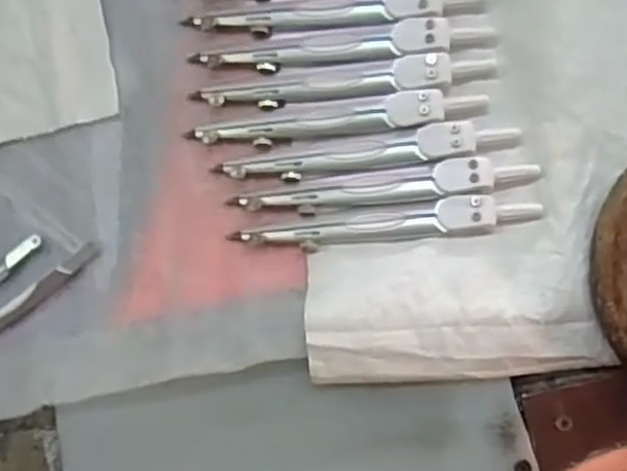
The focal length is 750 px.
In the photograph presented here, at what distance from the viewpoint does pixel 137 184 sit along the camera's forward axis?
0.345 meters

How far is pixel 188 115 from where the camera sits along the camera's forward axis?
34.2 cm

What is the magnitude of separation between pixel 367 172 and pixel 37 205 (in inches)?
5.98

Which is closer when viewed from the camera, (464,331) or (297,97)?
(464,331)

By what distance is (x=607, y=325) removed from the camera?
28.2cm

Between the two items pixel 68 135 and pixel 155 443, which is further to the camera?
pixel 68 135

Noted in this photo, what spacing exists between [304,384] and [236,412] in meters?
0.031

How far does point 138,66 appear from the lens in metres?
0.350

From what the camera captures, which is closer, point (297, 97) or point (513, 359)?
point (513, 359)

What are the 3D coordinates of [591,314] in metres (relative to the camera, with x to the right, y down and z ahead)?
(0.111, 0.031, 0.289)

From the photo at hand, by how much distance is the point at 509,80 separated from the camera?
12.34 inches

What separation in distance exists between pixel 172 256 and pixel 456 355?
0.433 feet

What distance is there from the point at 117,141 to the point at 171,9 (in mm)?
63

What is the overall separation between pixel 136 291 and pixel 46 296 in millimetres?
43

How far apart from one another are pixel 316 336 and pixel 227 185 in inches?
3.18

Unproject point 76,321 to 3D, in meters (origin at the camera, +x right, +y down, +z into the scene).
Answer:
(-0.105, 0.039, 0.344)

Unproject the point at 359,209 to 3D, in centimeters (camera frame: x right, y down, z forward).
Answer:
(2.0, -1.1, 31.9)

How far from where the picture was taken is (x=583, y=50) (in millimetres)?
301

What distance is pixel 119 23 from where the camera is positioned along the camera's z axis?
1.156ft

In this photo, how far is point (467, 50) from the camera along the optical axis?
31.9cm

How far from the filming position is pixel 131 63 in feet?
1.150
